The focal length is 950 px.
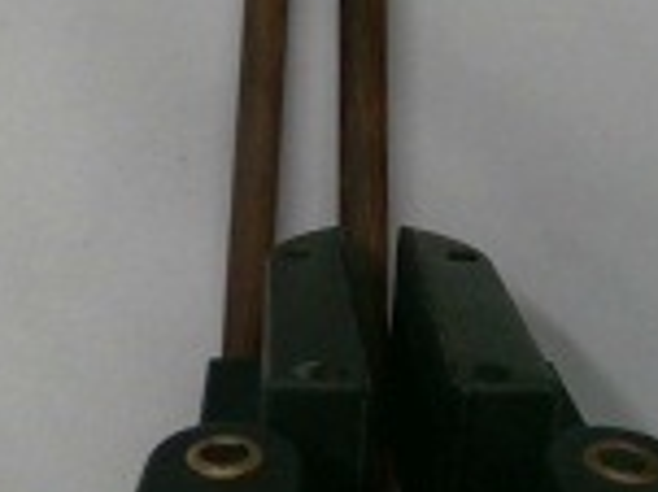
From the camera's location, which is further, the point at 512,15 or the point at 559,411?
the point at 512,15

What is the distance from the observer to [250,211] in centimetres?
11.6

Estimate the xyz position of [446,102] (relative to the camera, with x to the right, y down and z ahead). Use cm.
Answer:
(1.5, -1.9, 12.5)

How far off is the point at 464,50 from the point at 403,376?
0.056 metres

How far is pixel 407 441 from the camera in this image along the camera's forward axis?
3.35 inches

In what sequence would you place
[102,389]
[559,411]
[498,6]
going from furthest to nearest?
[498,6] > [102,389] > [559,411]

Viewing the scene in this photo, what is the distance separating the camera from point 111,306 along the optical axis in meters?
0.114

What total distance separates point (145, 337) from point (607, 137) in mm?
64

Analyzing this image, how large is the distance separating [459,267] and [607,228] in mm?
38

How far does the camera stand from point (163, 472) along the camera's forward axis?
67 mm

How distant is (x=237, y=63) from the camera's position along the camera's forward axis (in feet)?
0.414

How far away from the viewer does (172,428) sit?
4.27 inches

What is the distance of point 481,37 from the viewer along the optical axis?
12.8 cm

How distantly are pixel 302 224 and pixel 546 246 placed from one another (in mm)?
32

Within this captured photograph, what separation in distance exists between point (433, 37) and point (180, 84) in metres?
0.035

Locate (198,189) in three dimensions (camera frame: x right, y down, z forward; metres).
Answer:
(-0.017, -0.007, 0.119)

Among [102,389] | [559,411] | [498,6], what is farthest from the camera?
[498,6]

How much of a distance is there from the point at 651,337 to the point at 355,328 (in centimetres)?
5.0

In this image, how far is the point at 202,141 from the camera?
12.2cm

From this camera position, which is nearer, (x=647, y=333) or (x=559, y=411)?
(x=559, y=411)

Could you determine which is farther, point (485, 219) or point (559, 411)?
point (485, 219)

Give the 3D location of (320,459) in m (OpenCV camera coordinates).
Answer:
(-0.001, 0.016, 0.073)

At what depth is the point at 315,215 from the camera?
0.107 m
